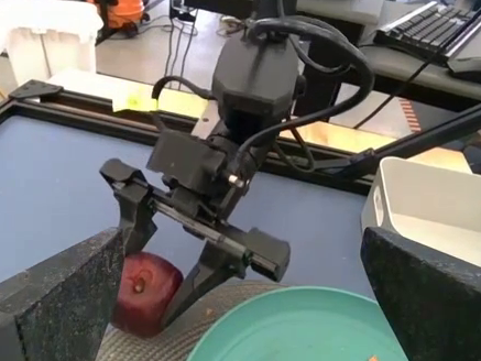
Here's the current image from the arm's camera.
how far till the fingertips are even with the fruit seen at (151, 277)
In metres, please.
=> 0.139
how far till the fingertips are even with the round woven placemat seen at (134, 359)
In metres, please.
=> 0.131
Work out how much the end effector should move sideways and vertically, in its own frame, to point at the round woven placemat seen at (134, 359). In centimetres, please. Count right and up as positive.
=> (-7.5, -18.0)
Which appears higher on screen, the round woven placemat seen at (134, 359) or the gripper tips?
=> the gripper tips
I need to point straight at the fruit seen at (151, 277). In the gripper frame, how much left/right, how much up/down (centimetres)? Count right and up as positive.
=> (-5.8, -10.6)
